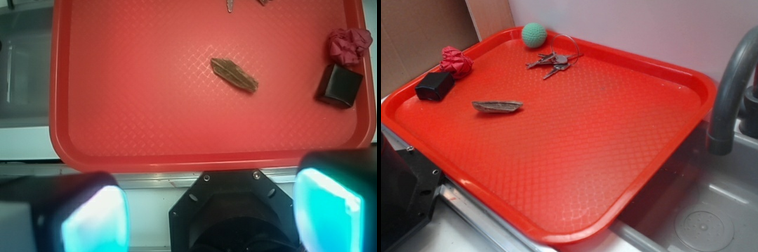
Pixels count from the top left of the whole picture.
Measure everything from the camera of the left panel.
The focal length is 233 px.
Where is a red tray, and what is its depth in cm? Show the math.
Pixel: (141, 72)
Edges: (51, 60), (325, 51)
Apparent span = √((325 - 51)² + (60 - 51)²) = 274 px
Real span ≈ 35.5 cm
Distance from the camera = focal length × real span / apparent span = 233 × 35.5 / 274 = 30.2 cm
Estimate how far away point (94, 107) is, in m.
0.29
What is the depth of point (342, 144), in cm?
29.3
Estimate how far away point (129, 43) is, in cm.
30.0
